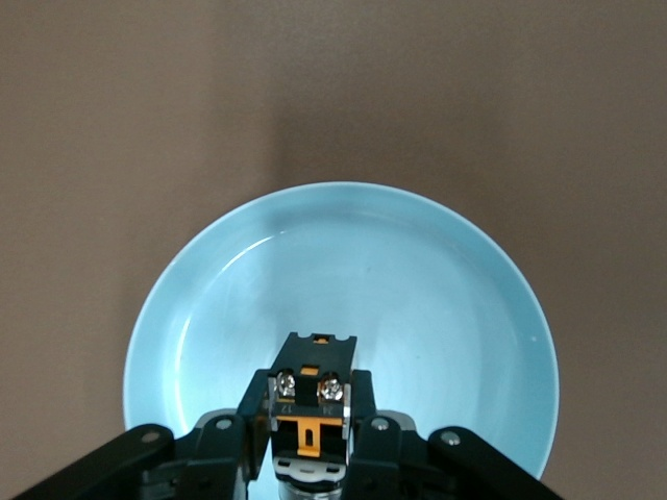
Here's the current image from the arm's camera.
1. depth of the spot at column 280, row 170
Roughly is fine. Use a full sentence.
The camera sees the spot at column 280, row 170 at a depth of 18 cm.
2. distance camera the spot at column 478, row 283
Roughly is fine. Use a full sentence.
Measured from the camera, the spot at column 478, row 283 is 18 cm away.
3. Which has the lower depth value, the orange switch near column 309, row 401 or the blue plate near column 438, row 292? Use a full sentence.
Between the orange switch near column 309, row 401 and the blue plate near column 438, row 292, the one that comes first in depth is the orange switch.
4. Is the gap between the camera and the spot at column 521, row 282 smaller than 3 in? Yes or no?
no
